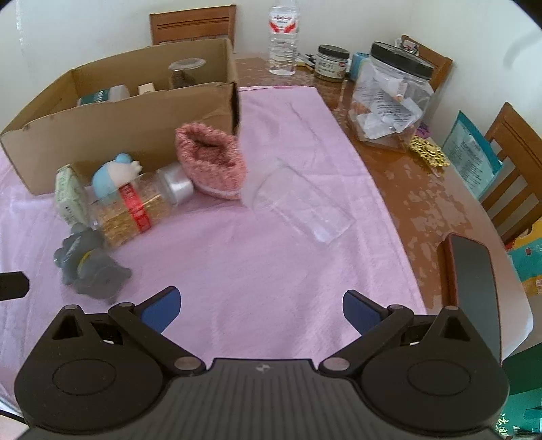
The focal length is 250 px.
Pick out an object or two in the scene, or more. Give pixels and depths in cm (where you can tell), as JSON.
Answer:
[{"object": "red band", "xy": [136, 210]}, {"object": "water bottle", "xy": [283, 39]}, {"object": "pink cloth", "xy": [257, 264], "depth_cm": 20.1}, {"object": "bare brown table", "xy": [417, 203], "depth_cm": 26.0}, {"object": "black lid", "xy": [402, 60], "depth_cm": 21.3}, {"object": "gray toy", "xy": [90, 267], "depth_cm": 14.6}]

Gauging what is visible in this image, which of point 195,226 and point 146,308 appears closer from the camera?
point 146,308

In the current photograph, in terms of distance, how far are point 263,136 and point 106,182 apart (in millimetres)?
197

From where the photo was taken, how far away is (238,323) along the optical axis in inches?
6.79

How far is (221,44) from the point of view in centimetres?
30.2

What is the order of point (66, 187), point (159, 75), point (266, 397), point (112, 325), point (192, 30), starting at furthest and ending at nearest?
point (192, 30) → point (159, 75) → point (66, 187) → point (112, 325) → point (266, 397)

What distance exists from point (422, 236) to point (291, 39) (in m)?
0.441

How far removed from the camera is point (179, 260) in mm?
198

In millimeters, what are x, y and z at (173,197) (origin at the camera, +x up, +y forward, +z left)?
(30, 205, 76)

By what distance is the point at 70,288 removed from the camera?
17.1cm

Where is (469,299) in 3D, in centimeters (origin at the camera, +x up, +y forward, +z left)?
(-6.4, 17.5, -19.8)

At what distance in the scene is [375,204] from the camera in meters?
0.250

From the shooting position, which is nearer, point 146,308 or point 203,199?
point 146,308

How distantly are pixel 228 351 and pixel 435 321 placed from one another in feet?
0.436

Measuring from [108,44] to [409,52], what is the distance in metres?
1.246

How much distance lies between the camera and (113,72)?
0.980 feet

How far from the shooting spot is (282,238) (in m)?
0.218

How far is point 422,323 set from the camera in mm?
75
